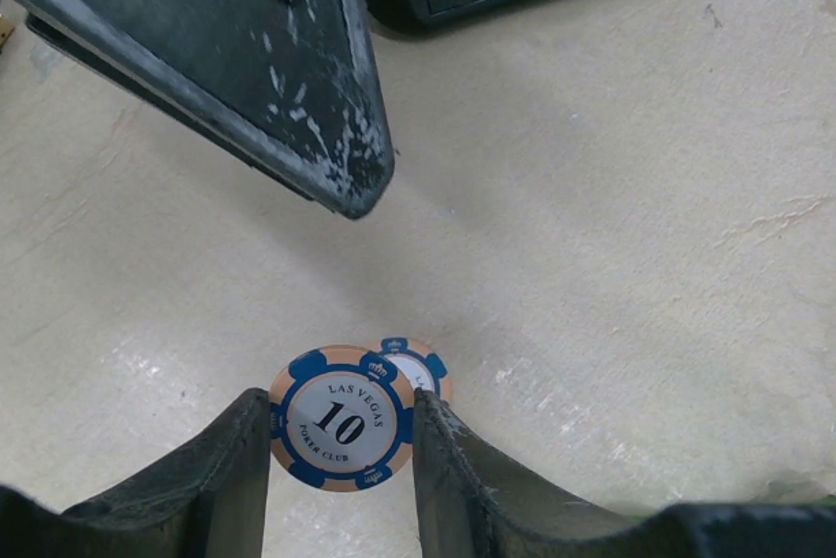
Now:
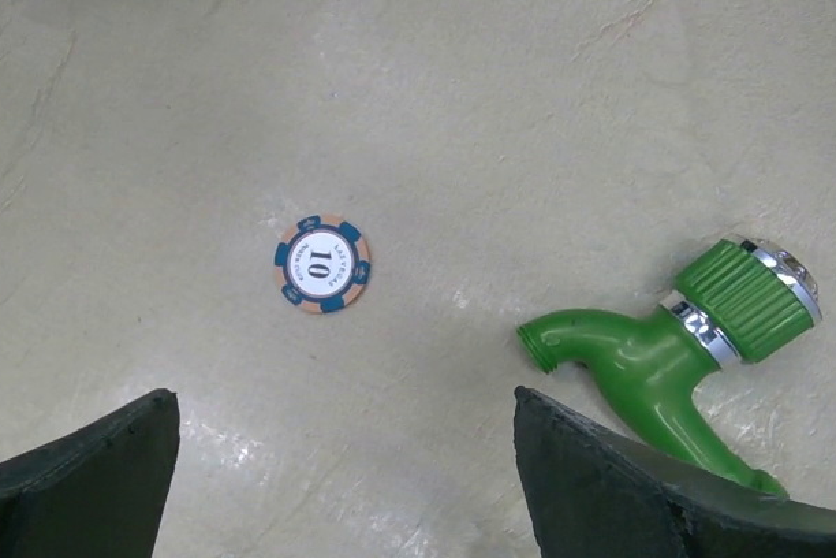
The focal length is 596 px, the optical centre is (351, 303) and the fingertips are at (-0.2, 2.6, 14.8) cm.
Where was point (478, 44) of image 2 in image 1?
[619, 200]
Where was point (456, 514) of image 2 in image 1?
out of view
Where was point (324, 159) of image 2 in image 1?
[426, 277]
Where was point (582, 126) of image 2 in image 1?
[707, 320]
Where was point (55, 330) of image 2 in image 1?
[87, 378]
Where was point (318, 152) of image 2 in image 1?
[423, 267]
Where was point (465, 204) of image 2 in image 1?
[564, 368]
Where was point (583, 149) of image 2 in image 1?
[703, 345]
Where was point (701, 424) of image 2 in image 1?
out of view
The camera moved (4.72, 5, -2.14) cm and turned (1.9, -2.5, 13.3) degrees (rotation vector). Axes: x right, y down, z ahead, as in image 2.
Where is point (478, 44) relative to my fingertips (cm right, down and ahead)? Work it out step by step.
In image 1: (619, 200)
Lens distortion: small
Corrected for the turn = (619, 200) rotated by (-1.9, 2.5, -13.3) degrees = (619, 156)
Shift in x = 619 − 478 = 141 px
Pixels from centre = 619 − 351 = 268 px
Depth = (focal length × move right − pixels from centre × move ahead) / shift = (596 × 4.72 − 268 × (-2.14)) / 141 = (2813.12 − (-573.52)) / 141 = 3386.64 / 141 = 24.0 cm
Right of the camera = (x − centre x) × depth / focal length = (478 − 351) × 24.0 / 596 = 5.1 cm
Down from the camera = (y − centre y) × depth / focal length = (44 − 303) × 24.0 / 596 = -10.4 cm
From the fingertips = (right, down, depth) − fingertips = (5.1, -10.4, 24.0) − (-0.2, 2.6, 14.8) = (5.3, -13.0, 9.2) cm
If I closed now, would that point be between the fingertips? no
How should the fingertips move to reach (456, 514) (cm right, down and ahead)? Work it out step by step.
In image 1: out of view, so can't triangulate
Depth by eye ≈ 22.8 cm
Right of the camera = (x − centre x) × depth / focal length = (456 − 351) × 22.8 / 596 = 4.0 cm
Down from the camera = (y − centre y) × depth / focal length = (514 − 303) × 22.8 / 596 = 8.1 cm
From the fingertips = (right, down, depth) − fingertips = (4.0, 8.1, 22.8) − (-0.2, 2.6, 14.8) = (4.2, 5.5, 8.0) cm
If I closed now, would that point be between the fingertips? no
